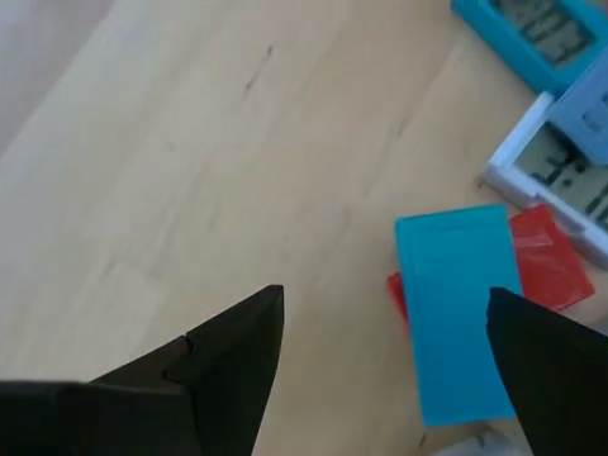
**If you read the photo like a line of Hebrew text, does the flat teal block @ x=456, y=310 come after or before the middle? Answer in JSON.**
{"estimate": "before"}

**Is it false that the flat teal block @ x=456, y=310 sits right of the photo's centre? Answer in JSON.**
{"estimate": "no"}

